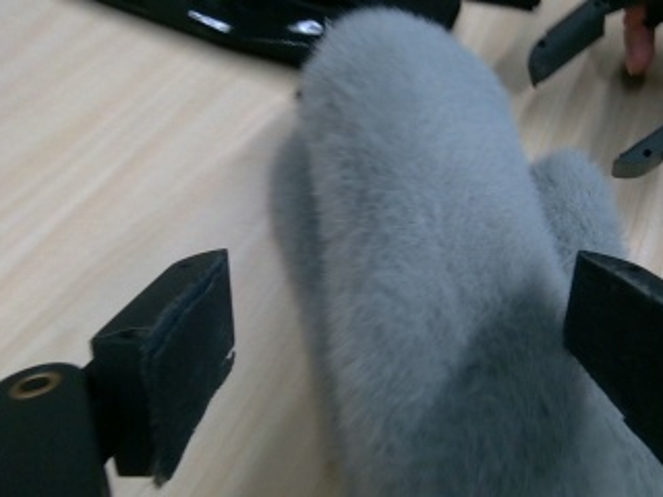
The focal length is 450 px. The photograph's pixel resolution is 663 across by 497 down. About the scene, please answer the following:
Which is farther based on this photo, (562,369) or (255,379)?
(255,379)

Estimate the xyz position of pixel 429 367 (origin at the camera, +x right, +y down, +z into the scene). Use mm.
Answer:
(26, 31, 115)

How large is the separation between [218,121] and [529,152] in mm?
150

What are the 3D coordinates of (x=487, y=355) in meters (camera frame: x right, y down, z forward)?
(0.035, 0.024, 0.098)

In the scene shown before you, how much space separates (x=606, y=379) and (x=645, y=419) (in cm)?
1.1

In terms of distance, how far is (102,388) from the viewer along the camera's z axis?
0.066m

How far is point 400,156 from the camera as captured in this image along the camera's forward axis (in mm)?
134

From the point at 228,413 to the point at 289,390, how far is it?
2.1 centimetres

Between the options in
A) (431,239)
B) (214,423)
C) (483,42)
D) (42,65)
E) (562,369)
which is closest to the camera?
(562,369)

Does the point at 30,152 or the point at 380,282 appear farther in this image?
the point at 30,152

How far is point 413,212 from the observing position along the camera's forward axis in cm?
12.9

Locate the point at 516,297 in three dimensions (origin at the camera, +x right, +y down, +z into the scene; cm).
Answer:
(4.5, 1.2, 10.7)

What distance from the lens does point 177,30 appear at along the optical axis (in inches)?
8.90

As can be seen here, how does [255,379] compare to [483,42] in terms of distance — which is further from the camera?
[483,42]

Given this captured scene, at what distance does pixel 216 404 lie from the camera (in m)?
0.153

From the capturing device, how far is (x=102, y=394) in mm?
66

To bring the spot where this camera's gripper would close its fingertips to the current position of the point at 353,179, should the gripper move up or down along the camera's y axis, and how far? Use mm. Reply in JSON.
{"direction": "up", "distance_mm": 27}

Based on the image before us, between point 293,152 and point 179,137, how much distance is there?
4.9 centimetres

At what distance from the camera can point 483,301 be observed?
104 mm

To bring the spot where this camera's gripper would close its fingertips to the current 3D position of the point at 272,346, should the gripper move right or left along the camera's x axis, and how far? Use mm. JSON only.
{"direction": "left", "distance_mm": 38}

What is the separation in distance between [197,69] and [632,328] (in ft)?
0.683

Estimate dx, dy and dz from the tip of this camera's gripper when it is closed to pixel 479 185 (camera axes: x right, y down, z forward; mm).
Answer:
(27, -26, 18)

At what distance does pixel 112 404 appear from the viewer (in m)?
0.067

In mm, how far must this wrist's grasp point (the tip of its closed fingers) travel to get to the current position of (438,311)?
14

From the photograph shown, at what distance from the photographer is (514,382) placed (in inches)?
3.79

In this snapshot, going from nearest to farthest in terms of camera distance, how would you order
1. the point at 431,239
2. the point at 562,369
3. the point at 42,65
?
the point at 562,369 → the point at 431,239 → the point at 42,65

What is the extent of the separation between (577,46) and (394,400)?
19.3cm
